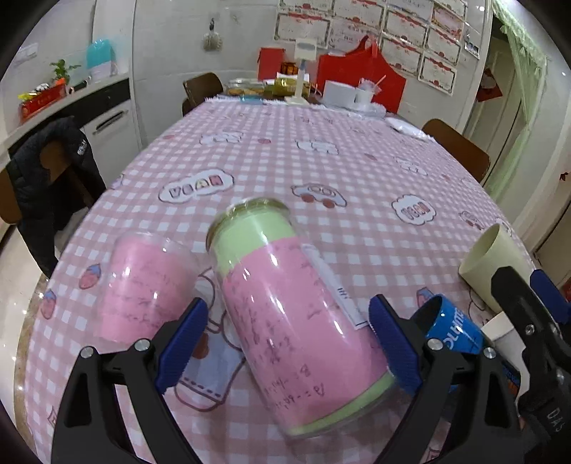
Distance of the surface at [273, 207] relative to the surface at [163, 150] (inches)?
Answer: 11.5
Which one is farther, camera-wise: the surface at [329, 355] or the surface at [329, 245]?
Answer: surface at [329, 245]
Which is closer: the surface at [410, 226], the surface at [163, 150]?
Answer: surface at [410, 226]
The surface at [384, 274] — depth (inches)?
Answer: 7.6
